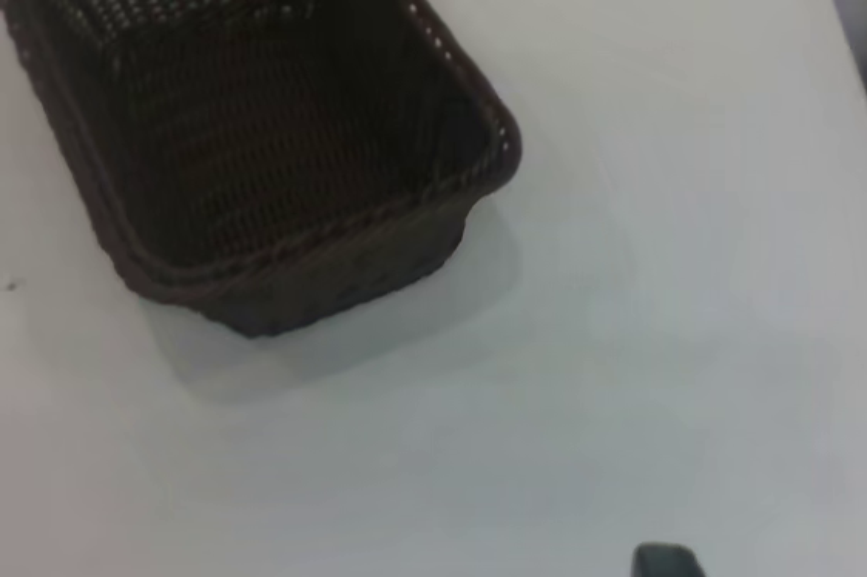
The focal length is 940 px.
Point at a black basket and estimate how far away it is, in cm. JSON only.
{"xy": [264, 155], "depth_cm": 55.0}
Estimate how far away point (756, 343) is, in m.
0.523
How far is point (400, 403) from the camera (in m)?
0.490
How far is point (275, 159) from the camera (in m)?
0.548
